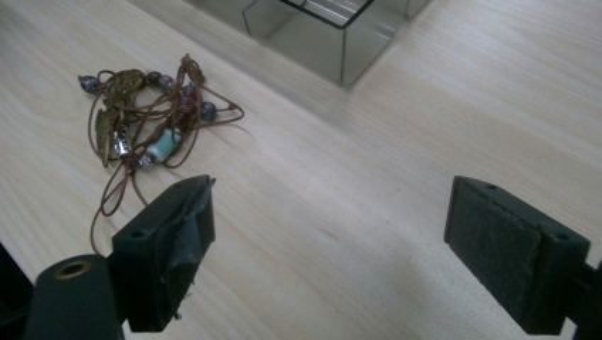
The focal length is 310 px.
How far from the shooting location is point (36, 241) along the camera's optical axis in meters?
0.140

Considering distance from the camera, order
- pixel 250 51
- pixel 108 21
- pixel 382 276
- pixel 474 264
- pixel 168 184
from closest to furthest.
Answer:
pixel 474 264
pixel 382 276
pixel 168 184
pixel 250 51
pixel 108 21

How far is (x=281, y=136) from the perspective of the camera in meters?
0.153

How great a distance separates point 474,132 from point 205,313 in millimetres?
144

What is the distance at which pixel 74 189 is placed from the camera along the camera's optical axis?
15.0cm

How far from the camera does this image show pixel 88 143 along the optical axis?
0.161 metres

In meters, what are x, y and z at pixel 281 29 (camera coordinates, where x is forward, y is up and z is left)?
(0.149, 0.068, 0.009)

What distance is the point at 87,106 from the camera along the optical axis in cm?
17.2

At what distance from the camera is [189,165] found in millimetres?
151

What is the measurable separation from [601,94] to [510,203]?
13.0 cm

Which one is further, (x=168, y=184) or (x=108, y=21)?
(x=108, y=21)

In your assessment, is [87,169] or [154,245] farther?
[87,169]

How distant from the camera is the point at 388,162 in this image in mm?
143

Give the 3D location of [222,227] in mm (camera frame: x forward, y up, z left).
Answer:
(136, -26, 34)

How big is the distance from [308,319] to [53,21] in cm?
24.7

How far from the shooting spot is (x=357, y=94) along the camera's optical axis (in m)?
0.160

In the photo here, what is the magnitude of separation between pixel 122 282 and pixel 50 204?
0.121 meters

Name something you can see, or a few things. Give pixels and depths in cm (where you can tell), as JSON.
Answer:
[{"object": "necklace", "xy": [145, 116]}, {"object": "box", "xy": [341, 43], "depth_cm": 12.4}]
